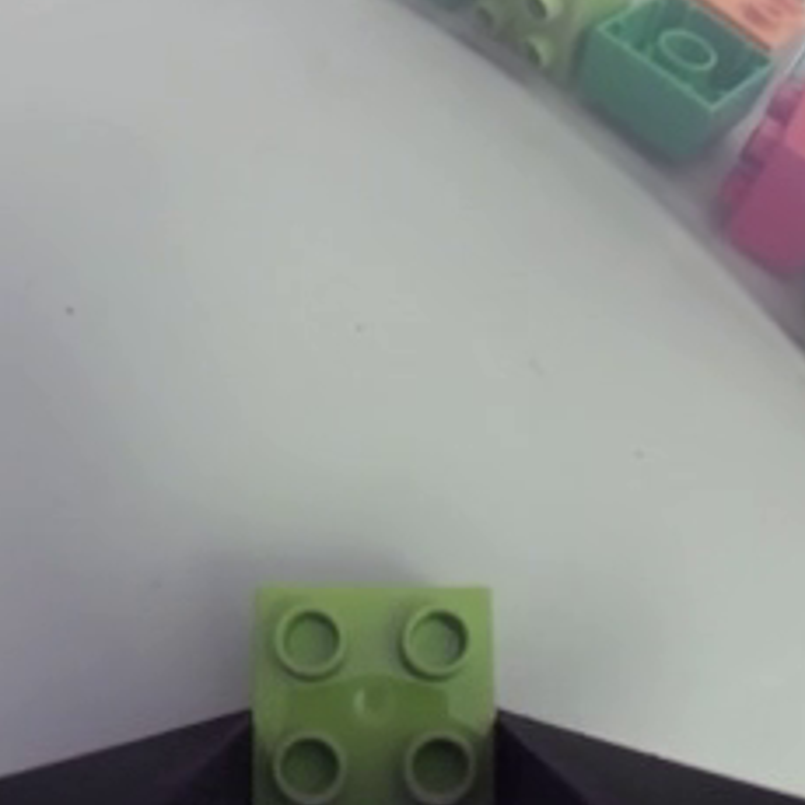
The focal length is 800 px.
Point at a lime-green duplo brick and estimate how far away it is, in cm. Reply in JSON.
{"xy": [372, 652], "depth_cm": 9.8}
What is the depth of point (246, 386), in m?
0.14
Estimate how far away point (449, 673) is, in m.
0.10
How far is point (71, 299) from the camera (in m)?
0.14
